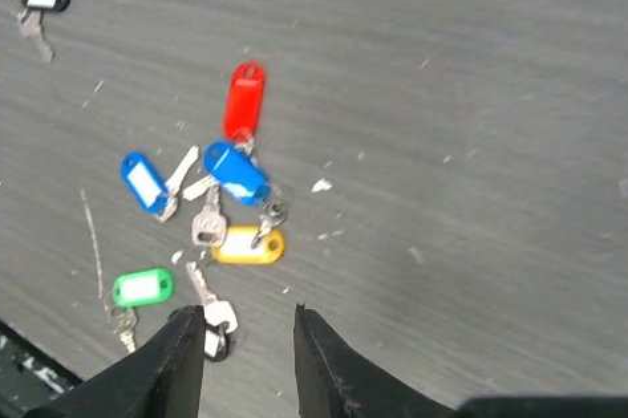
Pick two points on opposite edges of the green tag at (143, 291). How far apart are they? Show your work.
Real size ≈ 2.3 cm
Edge pixels: (139, 271), (146, 304)
Size in the image = √((146 − 139)² + (304 − 271)²) = 34 px
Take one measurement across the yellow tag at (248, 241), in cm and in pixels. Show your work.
Real size ≈ 2.2 cm
Edge pixels: (248, 226), (248, 263)
Size in the image = 263 − 226 = 37 px
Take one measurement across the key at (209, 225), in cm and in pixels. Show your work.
Real size ≈ 3.6 cm
Edge pixels: (209, 189), (209, 247)
Size in the image = 247 − 189 = 58 px
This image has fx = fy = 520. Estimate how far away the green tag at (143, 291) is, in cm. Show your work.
Distance from the camera = focal length × real size ÷ size in the image = 520 × 2.3 ÷ 34 = 35.2 cm
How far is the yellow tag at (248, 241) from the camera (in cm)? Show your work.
Distance from the camera = focal length × real size ÷ size in the image = 520 × 2.2 ÷ 37 = 30.9 cm
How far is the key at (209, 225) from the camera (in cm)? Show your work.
Distance from the camera = focal length × real size ÷ size in the image = 520 × 3.6 ÷ 58 = 32.3 cm
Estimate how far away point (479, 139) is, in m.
0.252
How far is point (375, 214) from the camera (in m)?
0.276
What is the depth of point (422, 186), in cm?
26.5
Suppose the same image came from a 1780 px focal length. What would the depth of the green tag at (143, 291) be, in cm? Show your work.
Distance from the camera = focal length × real size ÷ size in the image = 1780 × 2.3 ÷ 34 = 120.4 cm
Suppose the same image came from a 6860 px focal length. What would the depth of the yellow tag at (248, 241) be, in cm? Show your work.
Distance from the camera = focal length × real size ÷ size in the image = 6860 × 2.2 ÷ 37 = 407.9 cm
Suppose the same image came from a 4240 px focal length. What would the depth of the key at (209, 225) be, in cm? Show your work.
Distance from the camera = focal length × real size ÷ size in the image = 4240 × 3.6 ÷ 58 = 263.2 cm
